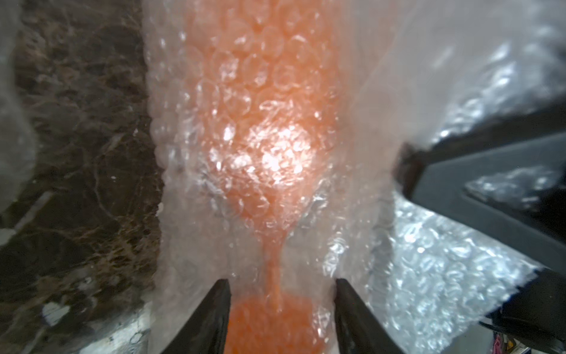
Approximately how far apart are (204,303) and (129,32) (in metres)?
0.14

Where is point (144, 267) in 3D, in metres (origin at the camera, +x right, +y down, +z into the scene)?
(-0.080, 0.049, 0.114)

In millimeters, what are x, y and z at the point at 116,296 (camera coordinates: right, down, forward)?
(-90, 60, 106)

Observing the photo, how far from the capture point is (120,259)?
10.8cm

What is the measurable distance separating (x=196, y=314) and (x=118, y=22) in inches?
5.72

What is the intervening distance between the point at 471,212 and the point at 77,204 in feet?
0.55

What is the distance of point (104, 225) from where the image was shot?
0.342ft

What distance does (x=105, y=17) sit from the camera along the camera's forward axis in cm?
10.6

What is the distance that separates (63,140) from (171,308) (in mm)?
102

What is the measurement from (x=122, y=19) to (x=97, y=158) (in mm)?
74

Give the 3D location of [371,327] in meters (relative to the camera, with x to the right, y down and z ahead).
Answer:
(0.029, 0.046, 0.067)

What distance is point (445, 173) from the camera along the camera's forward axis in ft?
0.19

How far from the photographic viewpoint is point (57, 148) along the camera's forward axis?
3.74 inches

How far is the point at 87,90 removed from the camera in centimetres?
10.2

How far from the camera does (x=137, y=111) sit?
0.372ft

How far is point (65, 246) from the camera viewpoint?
96 mm

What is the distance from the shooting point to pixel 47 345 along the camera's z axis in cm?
9.2

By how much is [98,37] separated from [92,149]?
5.6 cm
